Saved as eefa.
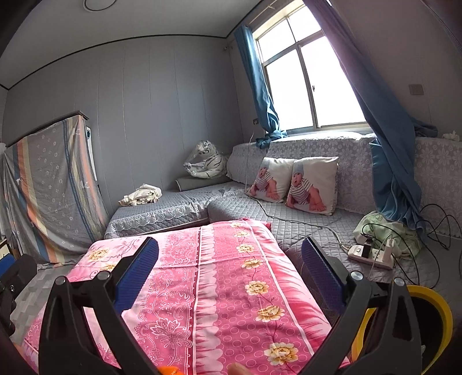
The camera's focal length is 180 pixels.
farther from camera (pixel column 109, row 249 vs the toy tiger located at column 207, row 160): the toy tiger located at column 207, row 160
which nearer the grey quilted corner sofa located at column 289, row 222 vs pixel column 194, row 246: pixel column 194, row 246
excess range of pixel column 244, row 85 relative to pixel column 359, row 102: 164.1 cm
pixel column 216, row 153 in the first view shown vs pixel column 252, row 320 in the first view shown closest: pixel column 252, row 320 in the first view shown
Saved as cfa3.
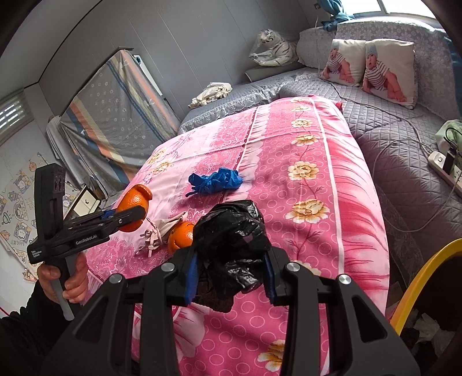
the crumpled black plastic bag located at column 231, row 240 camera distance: 9.4 cm
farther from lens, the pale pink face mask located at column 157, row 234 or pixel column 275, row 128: pixel column 275, row 128
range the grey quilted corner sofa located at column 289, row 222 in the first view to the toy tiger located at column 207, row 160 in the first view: 163.8 cm
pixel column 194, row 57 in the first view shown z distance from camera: 226.0 cm
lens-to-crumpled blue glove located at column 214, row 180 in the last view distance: 31.3 cm
